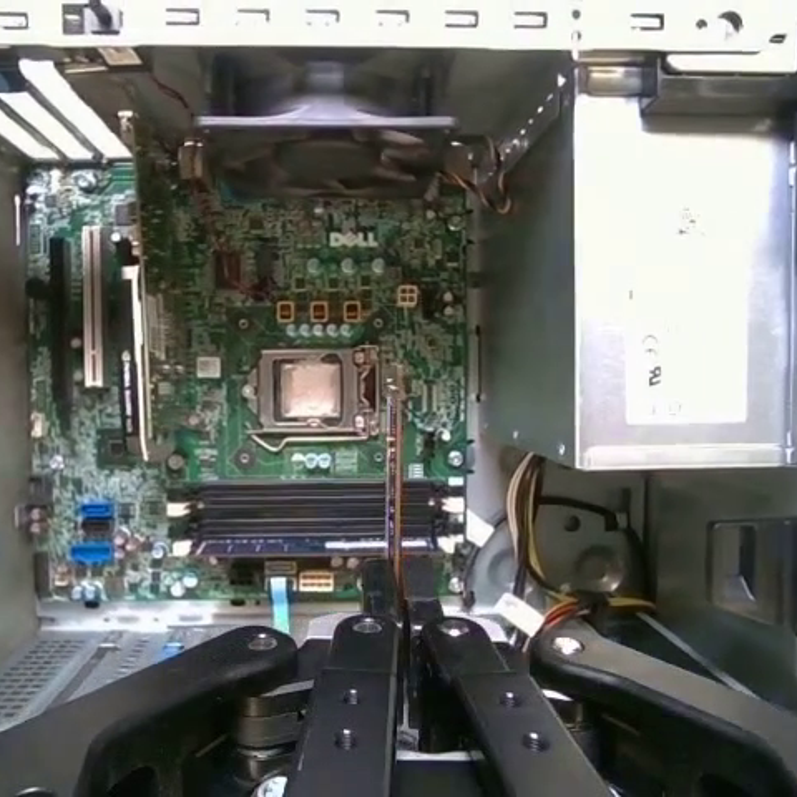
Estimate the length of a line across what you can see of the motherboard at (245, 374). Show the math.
True size ≈ 24.3 cm
Endpoints: (33, 373), (466, 376)
Size in pixels = √((466 − 33)² + (376 − 373)²) = 433 px
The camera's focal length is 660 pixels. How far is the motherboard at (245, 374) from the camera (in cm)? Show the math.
Depth = focal length × true size / size in pixels = 660 × 24.3 / 433 = 37.0 cm
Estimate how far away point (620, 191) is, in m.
0.226
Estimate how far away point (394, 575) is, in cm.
16.0
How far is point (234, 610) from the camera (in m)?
0.386
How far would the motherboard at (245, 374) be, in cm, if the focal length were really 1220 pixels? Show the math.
Depth = focal length × true size / size in pixels = 1220 × 24.3 / 433 = 68.5 cm
